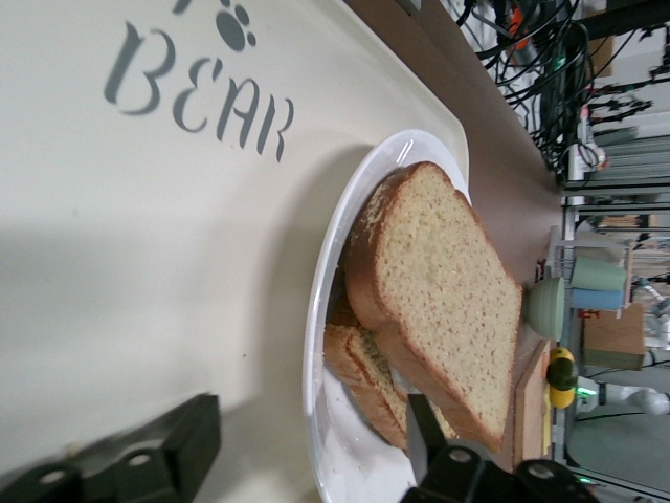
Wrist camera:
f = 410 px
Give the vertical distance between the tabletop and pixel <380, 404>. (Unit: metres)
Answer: 0.028 m
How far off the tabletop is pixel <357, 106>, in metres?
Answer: 0.000 m
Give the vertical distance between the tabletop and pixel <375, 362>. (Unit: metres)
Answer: 0.028 m
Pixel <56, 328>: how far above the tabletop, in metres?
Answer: 0.000 m
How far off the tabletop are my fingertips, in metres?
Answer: 0.024 m
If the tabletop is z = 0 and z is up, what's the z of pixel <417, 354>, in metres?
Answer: 0.053 m
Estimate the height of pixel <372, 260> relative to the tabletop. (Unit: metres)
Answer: 0.040 m
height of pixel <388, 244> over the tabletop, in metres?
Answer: 0.042 m
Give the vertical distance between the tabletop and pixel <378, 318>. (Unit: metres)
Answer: 0.042 m
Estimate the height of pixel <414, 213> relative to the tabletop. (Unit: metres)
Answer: 0.044 m
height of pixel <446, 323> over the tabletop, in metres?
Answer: 0.057 m
